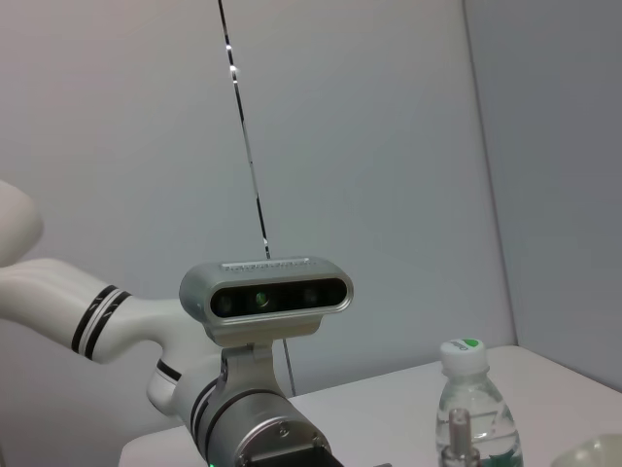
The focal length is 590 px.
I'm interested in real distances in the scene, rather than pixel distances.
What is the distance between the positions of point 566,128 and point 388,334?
14.87 inches

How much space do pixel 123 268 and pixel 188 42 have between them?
0.315 metres

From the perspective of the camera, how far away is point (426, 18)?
0.851 meters

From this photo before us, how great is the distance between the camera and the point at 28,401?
78.8cm

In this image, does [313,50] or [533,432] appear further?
[313,50]

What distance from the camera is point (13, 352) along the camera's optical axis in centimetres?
78.2

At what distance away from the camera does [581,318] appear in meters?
0.740

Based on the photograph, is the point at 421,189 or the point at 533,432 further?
the point at 421,189

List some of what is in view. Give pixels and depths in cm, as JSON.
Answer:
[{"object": "bottle", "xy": [475, 410], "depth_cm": 40.8}]

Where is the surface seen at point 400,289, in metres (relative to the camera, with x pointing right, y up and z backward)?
(0.124, -0.080, -0.877)

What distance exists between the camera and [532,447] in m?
0.608

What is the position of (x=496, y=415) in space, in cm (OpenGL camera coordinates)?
(12.3, -12.4, -40.9)

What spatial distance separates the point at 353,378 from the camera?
88.1 centimetres

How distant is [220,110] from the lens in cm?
80.6

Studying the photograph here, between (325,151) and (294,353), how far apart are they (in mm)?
298

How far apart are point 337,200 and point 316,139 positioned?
0.093m

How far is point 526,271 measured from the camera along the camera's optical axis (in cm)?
84.0
